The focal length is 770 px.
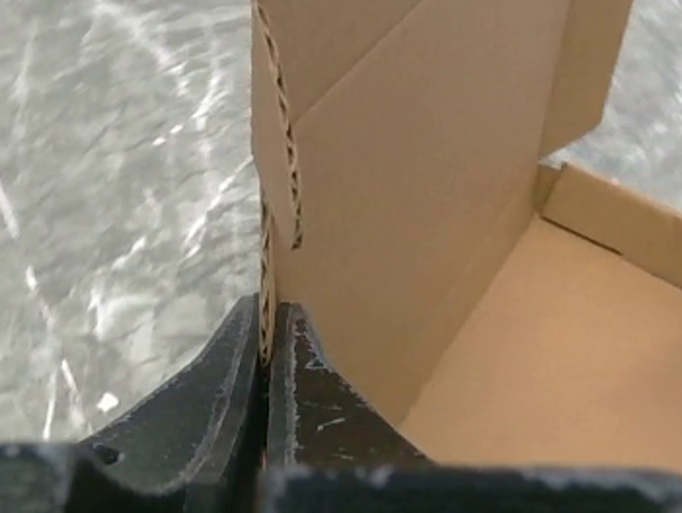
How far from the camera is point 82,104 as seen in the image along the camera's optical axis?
12.80 inches

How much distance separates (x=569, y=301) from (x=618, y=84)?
16.9 centimetres

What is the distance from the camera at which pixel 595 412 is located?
28.6 centimetres

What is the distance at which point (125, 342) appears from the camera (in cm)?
26.4

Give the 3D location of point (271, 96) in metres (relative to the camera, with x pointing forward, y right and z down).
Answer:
(0.116, -0.011, -0.024)

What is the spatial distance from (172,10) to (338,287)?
256 millimetres

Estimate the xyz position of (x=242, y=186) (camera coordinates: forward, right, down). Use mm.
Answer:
(319, -41, -30)

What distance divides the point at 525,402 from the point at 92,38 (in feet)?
0.822

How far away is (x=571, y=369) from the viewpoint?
295 millimetres

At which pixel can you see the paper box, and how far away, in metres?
[601, 381], 0.295 metres

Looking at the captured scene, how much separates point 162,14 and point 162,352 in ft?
0.620

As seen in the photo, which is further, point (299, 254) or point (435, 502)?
point (299, 254)

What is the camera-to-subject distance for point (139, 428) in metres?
0.085

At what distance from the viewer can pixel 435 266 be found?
23.6 centimetres

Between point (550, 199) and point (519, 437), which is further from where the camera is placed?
point (550, 199)

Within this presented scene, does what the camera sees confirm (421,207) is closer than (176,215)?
Yes

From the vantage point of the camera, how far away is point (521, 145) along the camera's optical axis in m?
0.279

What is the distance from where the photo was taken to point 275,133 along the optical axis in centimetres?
12.0
